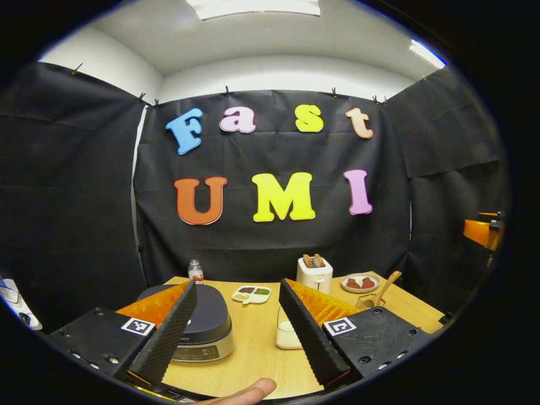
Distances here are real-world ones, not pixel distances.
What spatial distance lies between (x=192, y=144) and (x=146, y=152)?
0.32m

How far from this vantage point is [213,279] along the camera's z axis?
0.86 metres

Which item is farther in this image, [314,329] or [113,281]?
[113,281]

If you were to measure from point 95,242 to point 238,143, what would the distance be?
3.285 ft

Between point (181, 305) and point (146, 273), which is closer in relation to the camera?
point (181, 305)

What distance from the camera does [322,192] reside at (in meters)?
0.93

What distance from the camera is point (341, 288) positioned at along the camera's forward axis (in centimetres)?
66.7

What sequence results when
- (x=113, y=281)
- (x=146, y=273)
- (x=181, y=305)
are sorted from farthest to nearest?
(x=146, y=273) → (x=113, y=281) → (x=181, y=305)

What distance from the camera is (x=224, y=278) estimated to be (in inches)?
34.05

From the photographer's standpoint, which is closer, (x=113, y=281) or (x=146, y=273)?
(x=113, y=281)

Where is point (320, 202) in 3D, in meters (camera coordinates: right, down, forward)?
(0.269, 0.001, 0.929)

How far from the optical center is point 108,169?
66.5 centimetres

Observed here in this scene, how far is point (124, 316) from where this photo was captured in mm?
52

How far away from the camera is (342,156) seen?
3.074 ft

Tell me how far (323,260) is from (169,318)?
2.156 ft

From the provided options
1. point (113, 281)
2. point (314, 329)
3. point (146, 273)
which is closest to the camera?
point (314, 329)

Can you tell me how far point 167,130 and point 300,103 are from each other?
868mm

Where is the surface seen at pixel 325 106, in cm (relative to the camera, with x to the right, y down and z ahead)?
(38.7, -70.9, 98.0)

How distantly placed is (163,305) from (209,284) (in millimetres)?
800

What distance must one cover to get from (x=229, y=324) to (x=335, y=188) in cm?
86.0

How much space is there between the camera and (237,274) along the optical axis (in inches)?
34.37

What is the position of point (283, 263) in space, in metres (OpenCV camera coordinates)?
(0.077, 0.362, 0.894)

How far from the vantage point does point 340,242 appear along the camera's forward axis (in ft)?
3.01
